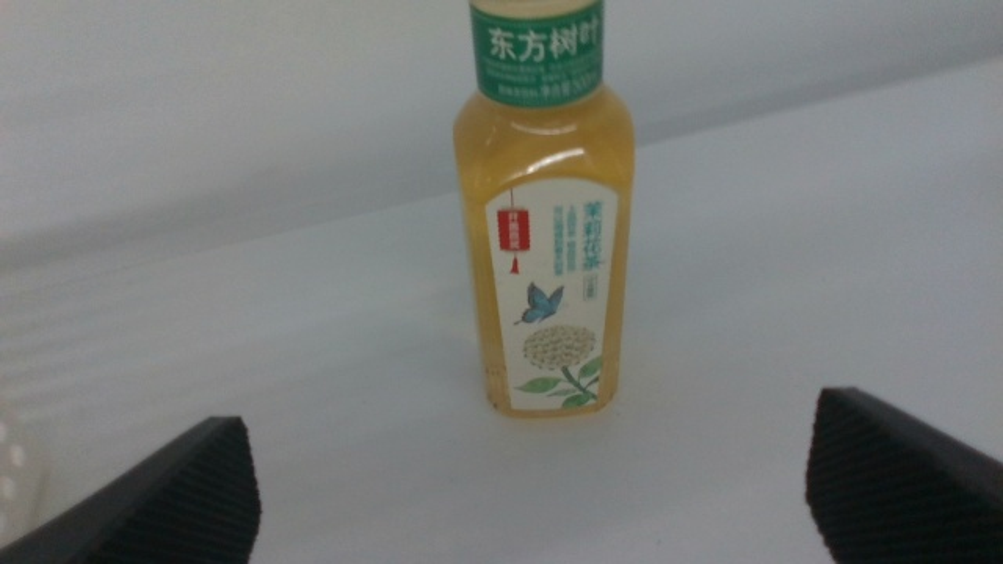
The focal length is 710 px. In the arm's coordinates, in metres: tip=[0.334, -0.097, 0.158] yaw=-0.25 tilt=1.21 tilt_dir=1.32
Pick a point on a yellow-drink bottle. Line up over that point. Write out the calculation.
Yellow-drink bottle: at (549, 267)
Where the gripper would land: below the picture
Gap right in the picture ~ 0.012 m
Gap up in the picture ~ 0.120 m
Picture right, in the arm's axes = (cos(yaw), sin(yaw)) = (cos(-0.25), sin(-0.25)) = (0.969, -0.247)
Picture up, in the arm's axes = (-sin(yaw), cos(yaw)) = (0.247, 0.969)
Move = gap right * picture right + gap up * picture up = 0.012 * (0.969, -0.247) + 0.120 * (0.247, 0.969) = (0.041, 0.113) m
Target = tip + move = (0.334, -0.097) + (0.041, 0.113) = (0.375, 0.016) m
Distance to move = sqrt(0.041**2 + 0.113**2) = 0.120 m
Already lined up (within 0.02 m)? 0.120 >= 0.02, so no
